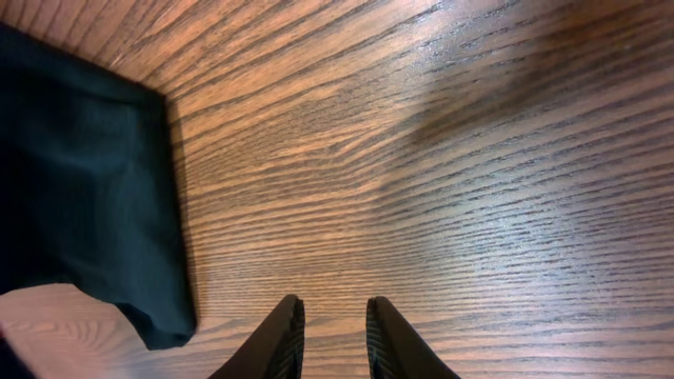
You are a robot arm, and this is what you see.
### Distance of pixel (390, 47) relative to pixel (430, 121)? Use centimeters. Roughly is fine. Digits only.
3

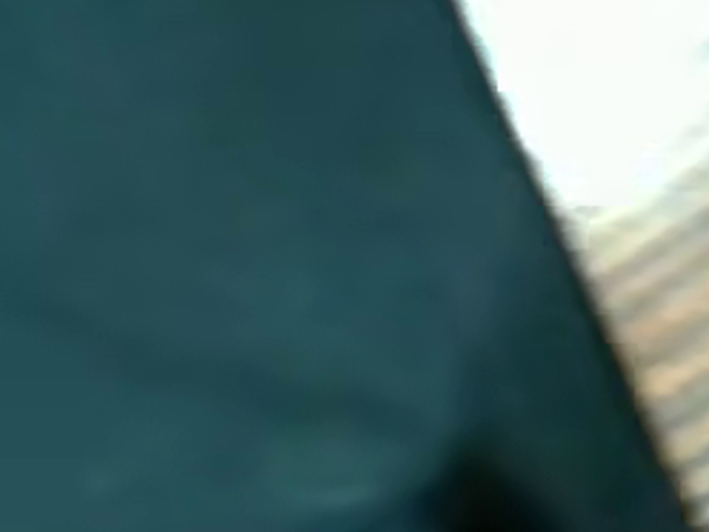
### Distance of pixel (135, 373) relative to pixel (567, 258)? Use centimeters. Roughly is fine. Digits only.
8

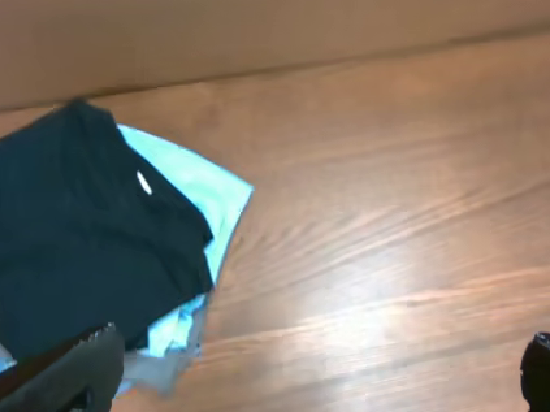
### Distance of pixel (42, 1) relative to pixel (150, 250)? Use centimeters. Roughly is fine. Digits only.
29

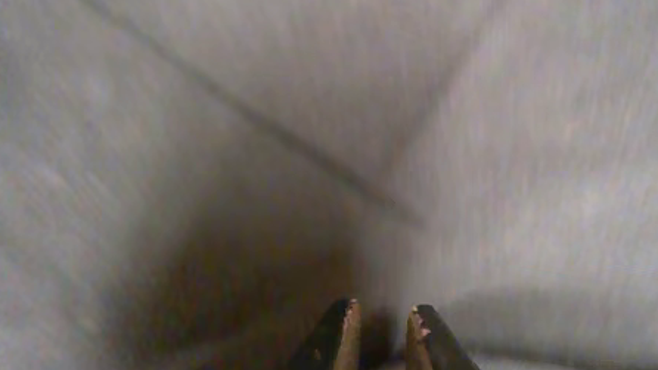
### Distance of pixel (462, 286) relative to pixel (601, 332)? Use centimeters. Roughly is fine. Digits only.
4

